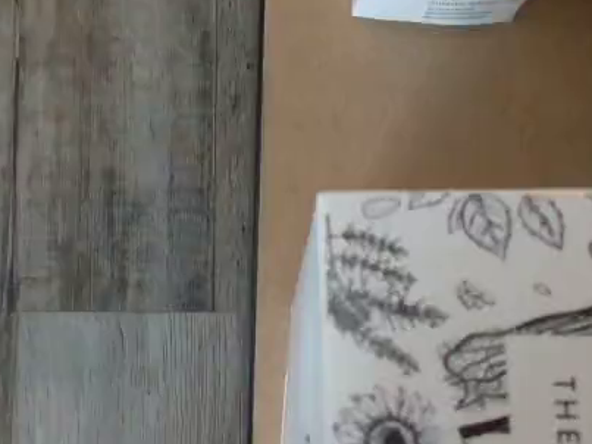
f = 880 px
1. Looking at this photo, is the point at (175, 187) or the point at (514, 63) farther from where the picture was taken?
The point at (175, 187) is further away.
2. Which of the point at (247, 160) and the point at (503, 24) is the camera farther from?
The point at (247, 160), by depth.
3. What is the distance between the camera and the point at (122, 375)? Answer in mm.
The point at (122, 375) sits about 368 millimetres away.
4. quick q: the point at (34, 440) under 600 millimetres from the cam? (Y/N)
Y.
